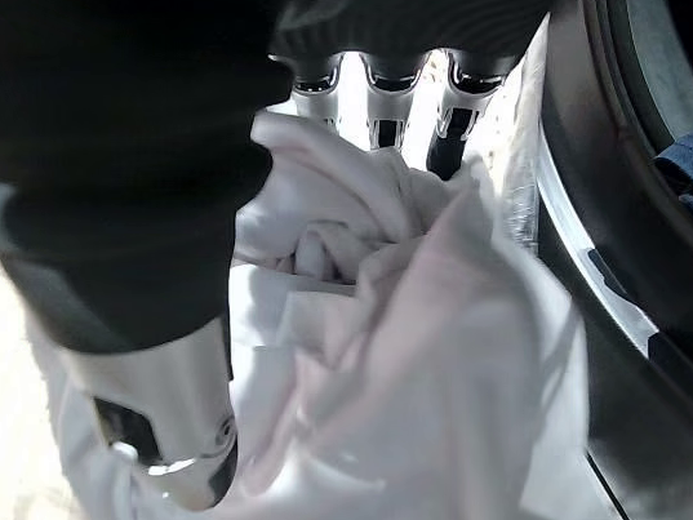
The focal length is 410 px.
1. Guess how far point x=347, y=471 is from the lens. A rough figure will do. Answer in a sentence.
The distance between the lens and point x=347, y=471 is 12 centimeters.
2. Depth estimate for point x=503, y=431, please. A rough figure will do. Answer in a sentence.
In camera coordinates, point x=503, y=431 has a depth of 13 centimeters.
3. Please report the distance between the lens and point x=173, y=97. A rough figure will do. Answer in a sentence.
In camera coordinates, point x=173, y=97 has a depth of 5 centimeters.
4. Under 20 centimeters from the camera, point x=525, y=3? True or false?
True
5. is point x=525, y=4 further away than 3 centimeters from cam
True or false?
True
